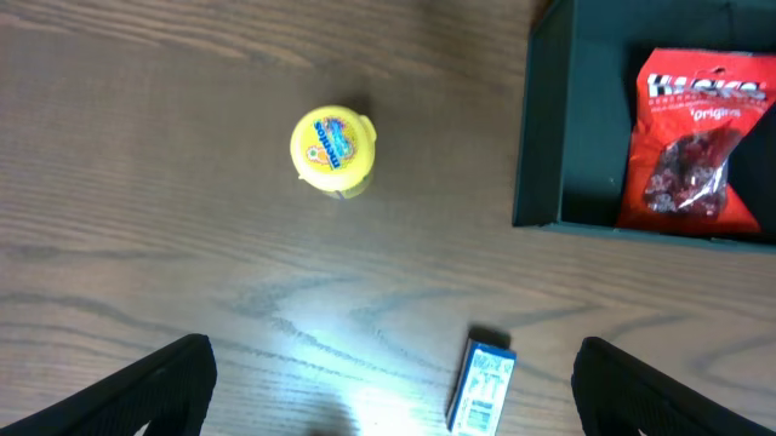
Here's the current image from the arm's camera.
If this photo were cropped to just its left half, would most of the snack bag near (x=707, y=90) survive the crop?
No.
Suppose the image is cut down the middle and the two halves trade places. Would the part of the snack bag near (x=707, y=90) then sit in the left-hand half?
Yes.
